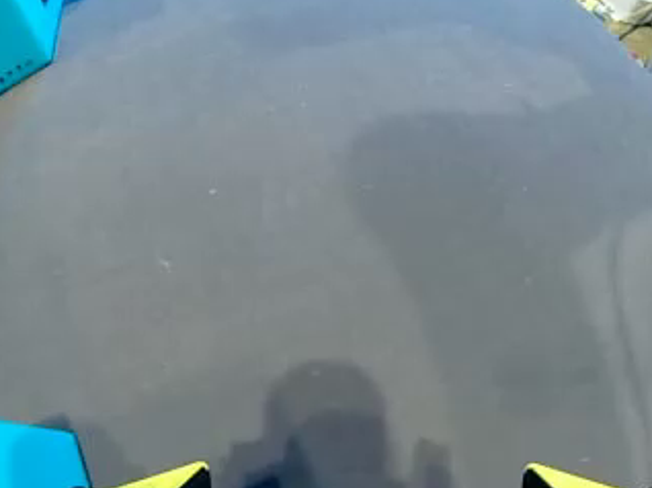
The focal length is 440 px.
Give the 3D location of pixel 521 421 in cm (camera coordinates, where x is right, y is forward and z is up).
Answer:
(12.0, 23.0, -10.7)

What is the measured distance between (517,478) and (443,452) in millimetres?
51

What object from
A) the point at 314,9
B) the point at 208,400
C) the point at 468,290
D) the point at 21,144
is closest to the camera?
the point at 208,400

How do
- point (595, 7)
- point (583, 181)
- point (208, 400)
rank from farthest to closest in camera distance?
point (595, 7), point (583, 181), point (208, 400)

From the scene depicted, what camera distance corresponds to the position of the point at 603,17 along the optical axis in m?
1.738

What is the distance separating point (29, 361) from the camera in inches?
10.03

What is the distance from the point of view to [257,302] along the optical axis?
26.9cm

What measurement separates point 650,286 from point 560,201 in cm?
10.0

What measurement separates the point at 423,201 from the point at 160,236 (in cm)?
18.6

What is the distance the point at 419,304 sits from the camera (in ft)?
0.872

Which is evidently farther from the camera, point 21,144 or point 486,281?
point 21,144

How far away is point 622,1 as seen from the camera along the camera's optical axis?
64.72 inches

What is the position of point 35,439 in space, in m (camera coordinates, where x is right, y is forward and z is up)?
(-0.171, 0.190, -0.103)

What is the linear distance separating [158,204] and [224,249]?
68 mm

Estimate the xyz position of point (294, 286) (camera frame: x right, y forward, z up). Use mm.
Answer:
(-20, 273, -26)

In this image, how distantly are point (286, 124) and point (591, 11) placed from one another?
2.305m

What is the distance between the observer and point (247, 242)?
28.8cm

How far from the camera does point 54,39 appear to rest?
422mm

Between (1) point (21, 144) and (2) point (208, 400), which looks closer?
(2) point (208, 400)

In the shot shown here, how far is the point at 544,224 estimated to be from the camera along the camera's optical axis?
290mm

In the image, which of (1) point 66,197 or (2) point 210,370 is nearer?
(2) point 210,370

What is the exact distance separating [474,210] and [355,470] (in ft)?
0.633

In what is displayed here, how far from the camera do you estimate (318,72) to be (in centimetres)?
36.1
